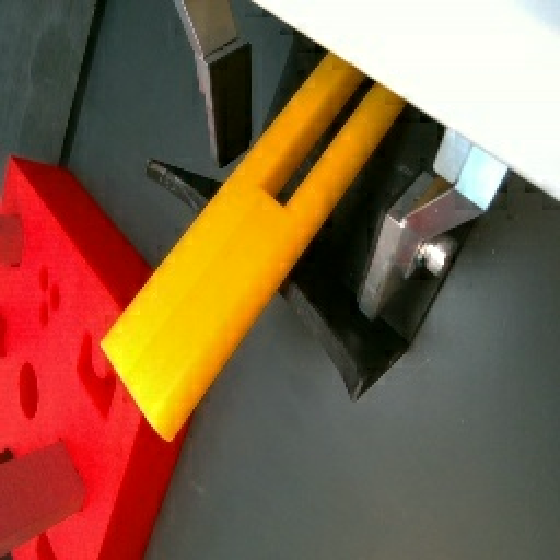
[INFO] deeper of the spot at column 147, row 429 and the dark fixture at column 351, row 331: spot at column 147, row 429
[INFO] deeper of the spot at column 515, row 333 and the spot at column 90, row 18: spot at column 90, row 18
[INFO] deeper of the spot at column 154, row 208 and the spot at column 532, row 442: spot at column 154, row 208
[INFO] deeper of the spot at column 467, row 473 and the spot at column 318, row 329: spot at column 467, row 473
[INFO] Euclidean distance the spot at column 515, row 333 to the dark fixture at column 351, row 331 (centimetres): 7.5
[INFO] the spot at column 532, row 442 ↔ the spot at column 147, row 429 distance (centimetres): 20.1
